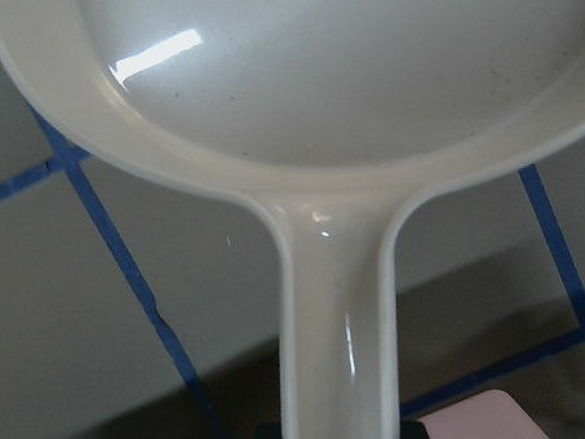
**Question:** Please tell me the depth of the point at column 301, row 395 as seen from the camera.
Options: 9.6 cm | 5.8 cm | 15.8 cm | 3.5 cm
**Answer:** 15.8 cm

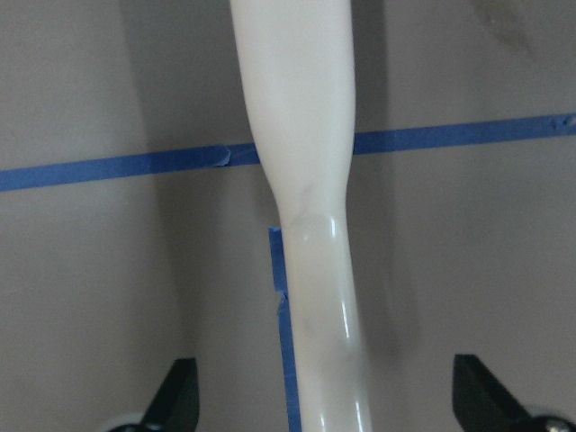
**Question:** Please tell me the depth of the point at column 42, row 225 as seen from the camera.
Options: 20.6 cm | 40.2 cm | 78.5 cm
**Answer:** 20.6 cm

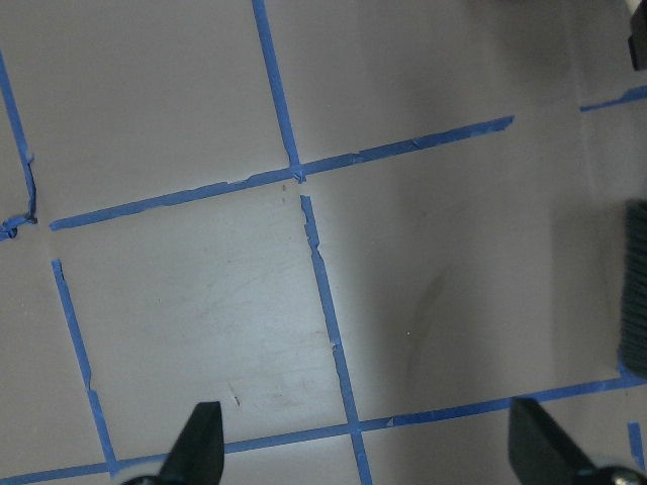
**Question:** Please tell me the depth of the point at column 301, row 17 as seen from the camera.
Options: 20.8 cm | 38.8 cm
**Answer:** 38.8 cm

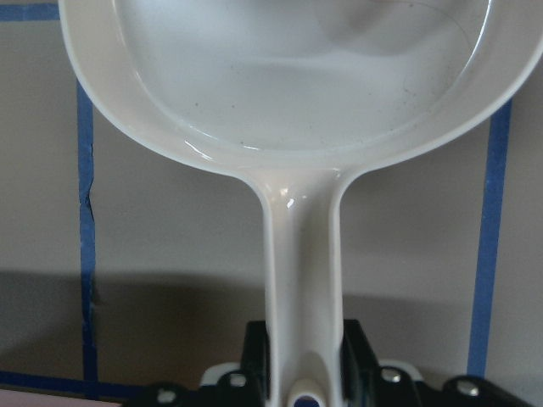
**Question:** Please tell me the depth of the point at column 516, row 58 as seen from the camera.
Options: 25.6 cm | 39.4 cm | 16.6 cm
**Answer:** 16.6 cm

